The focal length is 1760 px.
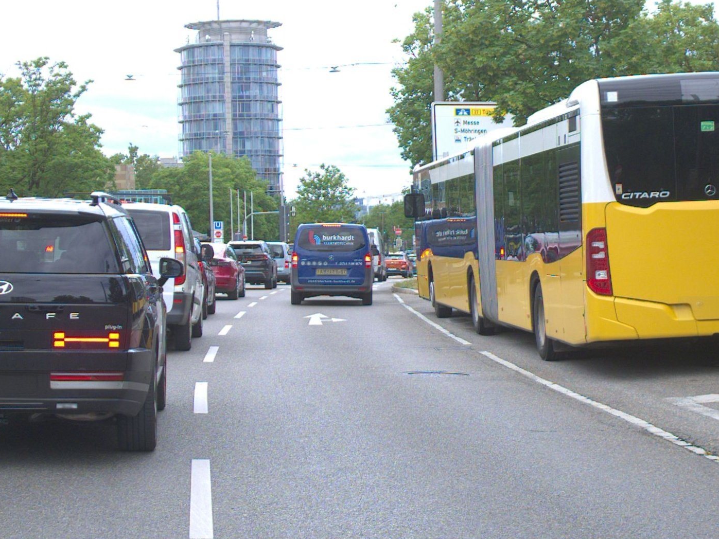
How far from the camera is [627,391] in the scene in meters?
17.0

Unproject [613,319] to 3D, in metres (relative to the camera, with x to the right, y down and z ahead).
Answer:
(2.56, 0.50, 17.76)

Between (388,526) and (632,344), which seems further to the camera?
(632,344)

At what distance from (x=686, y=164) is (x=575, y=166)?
5.46 feet

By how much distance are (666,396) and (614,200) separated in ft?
7.42

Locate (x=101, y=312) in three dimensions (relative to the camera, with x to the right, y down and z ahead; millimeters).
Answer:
(-1541, 256, 10499)

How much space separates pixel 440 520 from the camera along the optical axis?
31.3 ft

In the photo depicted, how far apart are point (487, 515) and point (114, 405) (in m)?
2.41

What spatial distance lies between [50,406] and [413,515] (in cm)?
234

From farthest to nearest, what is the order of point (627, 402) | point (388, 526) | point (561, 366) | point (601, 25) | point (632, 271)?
point (601, 25), point (561, 366), point (632, 271), point (627, 402), point (388, 526)

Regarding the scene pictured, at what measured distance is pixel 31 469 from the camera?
1119cm

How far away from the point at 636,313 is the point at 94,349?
835cm

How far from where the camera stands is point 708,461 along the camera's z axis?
12114mm

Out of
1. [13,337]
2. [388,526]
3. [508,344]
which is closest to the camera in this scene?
[388,526]

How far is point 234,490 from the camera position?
34.3ft

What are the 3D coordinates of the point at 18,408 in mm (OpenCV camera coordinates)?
(-2041, 825, 10549)

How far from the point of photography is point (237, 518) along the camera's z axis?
9378mm

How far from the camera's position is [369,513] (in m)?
9.78

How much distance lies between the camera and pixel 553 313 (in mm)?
21315

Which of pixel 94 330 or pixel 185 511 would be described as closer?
pixel 185 511

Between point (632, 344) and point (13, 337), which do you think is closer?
point (13, 337)

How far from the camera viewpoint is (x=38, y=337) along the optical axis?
10587mm

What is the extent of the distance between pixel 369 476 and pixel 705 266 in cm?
745
